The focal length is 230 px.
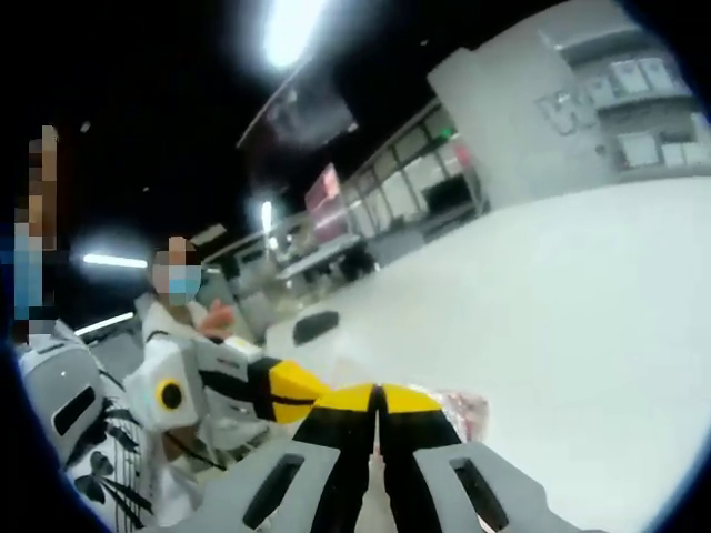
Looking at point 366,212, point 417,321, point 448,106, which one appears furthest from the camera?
point 366,212

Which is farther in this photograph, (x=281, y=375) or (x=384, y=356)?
(x=384, y=356)

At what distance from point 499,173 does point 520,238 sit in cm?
268.9

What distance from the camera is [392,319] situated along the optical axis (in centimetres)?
37.5

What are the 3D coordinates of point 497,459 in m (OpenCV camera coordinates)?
(0.036, 0.053, 0.044)

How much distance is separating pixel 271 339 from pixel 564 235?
2.374ft

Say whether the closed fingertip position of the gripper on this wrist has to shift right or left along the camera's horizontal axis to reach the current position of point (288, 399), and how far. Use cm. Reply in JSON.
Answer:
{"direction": "left", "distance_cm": 7.0}

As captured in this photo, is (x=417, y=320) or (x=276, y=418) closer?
(x=276, y=418)

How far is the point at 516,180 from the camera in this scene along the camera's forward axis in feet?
7.807

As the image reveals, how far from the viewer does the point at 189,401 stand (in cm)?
12.0

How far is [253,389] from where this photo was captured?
0.145m

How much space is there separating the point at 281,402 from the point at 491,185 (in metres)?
3.266

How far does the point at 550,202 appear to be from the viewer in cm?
72.7

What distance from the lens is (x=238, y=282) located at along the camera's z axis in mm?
3727

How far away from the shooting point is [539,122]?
70.92 inches

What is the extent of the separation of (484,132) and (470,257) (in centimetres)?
286.3

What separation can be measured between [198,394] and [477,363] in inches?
9.71

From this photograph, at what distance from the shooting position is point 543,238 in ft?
1.342

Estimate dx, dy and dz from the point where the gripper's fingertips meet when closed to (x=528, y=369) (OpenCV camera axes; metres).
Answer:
(0.118, 0.021, 0.022)

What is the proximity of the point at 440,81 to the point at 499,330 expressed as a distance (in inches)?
141.72

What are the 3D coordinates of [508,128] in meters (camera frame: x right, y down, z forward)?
(1.720, -1.854, 2.127)

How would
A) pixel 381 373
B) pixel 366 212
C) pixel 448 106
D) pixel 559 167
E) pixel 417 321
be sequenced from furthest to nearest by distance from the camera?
pixel 366 212 → pixel 448 106 → pixel 559 167 → pixel 417 321 → pixel 381 373

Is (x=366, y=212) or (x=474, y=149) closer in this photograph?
(x=474, y=149)

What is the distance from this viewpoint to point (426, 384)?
7.71 inches

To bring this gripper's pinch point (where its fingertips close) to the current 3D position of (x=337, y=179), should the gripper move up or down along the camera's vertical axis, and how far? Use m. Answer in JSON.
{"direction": "up", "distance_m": 0.349}

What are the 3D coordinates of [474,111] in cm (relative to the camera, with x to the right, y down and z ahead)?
(136.8, -216.8, 229.9)

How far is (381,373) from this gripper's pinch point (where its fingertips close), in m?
0.126
